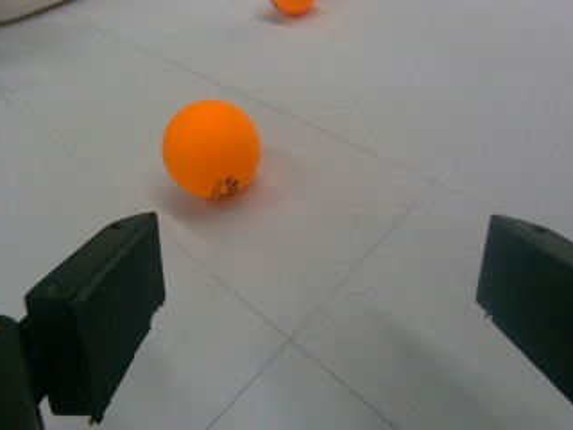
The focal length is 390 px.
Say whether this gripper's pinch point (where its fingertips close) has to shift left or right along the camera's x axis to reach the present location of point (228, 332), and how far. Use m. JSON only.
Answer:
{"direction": "left", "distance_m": 0.028}

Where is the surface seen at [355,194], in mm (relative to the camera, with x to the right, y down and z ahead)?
(30, -9, 167)

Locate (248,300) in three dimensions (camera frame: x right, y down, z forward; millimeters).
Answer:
(-14, 30, 138)

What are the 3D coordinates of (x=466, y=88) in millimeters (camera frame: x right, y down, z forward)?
(98, -69, 212)

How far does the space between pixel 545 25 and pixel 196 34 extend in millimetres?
238

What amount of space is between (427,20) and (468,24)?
0.027 meters

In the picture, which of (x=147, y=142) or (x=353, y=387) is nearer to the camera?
(x=353, y=387)

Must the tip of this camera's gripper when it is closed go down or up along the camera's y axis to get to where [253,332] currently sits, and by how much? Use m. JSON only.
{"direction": "down", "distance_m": 0.033}

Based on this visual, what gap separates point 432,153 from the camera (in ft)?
0.594

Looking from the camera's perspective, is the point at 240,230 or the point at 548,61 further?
the point at 548,61

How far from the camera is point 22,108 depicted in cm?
23.7

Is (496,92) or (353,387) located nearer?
(353,387)

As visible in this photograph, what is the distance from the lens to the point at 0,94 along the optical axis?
0.252 metres

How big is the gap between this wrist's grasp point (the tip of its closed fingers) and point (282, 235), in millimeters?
45

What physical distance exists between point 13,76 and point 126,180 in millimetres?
160

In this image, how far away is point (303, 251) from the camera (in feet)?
0.491

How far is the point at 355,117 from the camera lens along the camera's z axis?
0.204m

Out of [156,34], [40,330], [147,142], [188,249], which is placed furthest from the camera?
[156,34]

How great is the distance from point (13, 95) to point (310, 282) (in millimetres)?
237

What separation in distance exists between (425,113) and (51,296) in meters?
0.189

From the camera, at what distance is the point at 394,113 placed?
20.3cm

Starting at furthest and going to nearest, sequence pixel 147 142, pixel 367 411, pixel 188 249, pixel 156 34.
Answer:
pixel 156 34, pixel 147 142, pixel 188 249, pixel 367 411

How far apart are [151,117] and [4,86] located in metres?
0.123

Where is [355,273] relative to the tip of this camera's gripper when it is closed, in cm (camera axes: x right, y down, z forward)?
(1.7, 1.5, 2.9)

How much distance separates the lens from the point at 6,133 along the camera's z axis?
8.67 inches

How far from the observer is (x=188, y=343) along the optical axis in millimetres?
129

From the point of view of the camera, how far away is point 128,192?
0.590 ft
